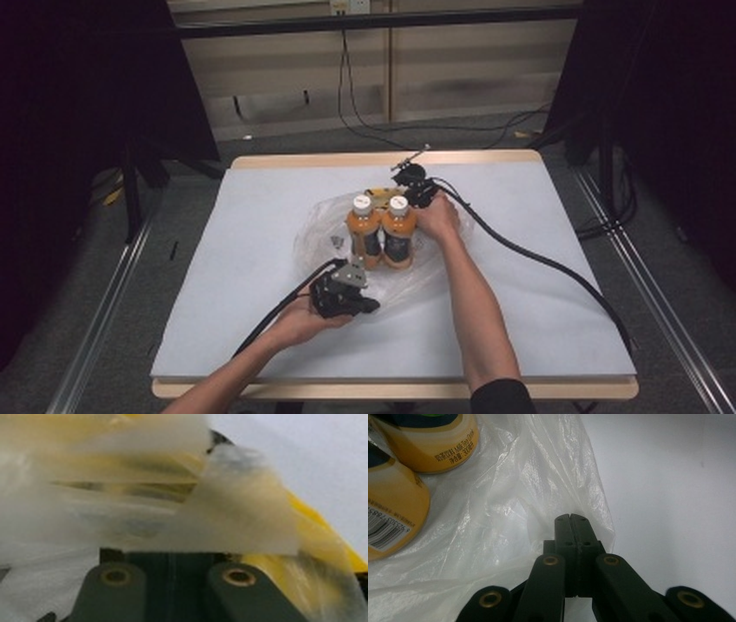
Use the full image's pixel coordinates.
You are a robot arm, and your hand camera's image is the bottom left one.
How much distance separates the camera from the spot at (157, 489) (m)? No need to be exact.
around 0.11 metres

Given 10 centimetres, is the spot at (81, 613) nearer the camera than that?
yes

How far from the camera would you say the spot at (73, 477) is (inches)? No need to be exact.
around 4 inches

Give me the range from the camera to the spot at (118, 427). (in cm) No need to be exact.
around 11 centimetres

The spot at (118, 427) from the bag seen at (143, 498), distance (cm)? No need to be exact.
around 2 centimetres

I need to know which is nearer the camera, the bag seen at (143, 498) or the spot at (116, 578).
the spot at (116, 578)

